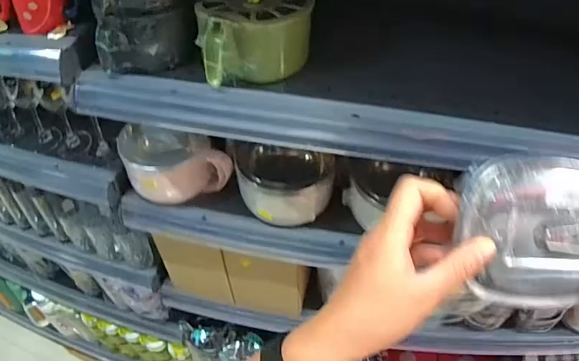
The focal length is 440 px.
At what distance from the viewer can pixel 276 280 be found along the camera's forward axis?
31.11 inches

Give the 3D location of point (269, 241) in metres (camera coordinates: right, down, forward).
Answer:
(-0.031, 0.093, 0.667)

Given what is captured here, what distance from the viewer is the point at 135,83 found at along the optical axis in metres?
0.516

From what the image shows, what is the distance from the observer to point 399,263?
0.947ft

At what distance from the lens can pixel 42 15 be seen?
0.509 m

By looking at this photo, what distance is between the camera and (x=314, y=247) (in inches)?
25.49

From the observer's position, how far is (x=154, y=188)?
656mm

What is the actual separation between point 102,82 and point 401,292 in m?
0.445

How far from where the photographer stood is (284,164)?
663 millimetres

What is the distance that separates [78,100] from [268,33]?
0.280 metres

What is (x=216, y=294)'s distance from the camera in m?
0.877

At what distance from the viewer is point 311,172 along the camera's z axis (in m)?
0.660

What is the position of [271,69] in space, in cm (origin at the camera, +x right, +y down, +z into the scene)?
(-2.2, -12.6, 49.5)

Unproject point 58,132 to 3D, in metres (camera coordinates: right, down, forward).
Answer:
(-0.445, -0.078, 0.758)
